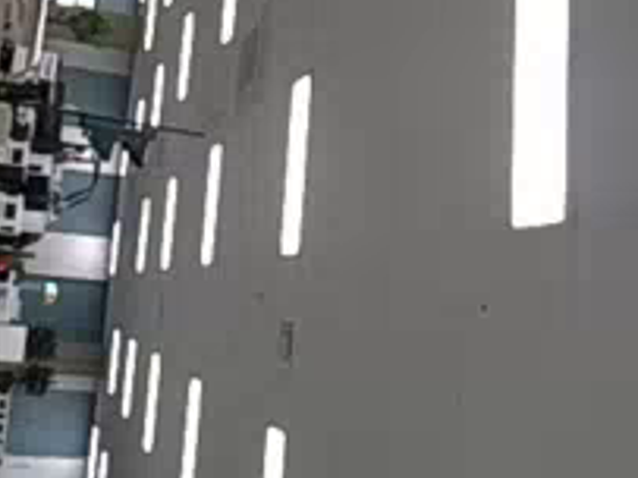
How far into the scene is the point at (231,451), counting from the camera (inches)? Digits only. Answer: 216.4
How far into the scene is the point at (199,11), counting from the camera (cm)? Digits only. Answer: 841.7
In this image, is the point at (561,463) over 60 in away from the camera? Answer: Yes.
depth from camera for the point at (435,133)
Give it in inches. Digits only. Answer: 127.3
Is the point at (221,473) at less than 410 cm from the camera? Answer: No.
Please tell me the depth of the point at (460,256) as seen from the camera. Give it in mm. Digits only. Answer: 2940
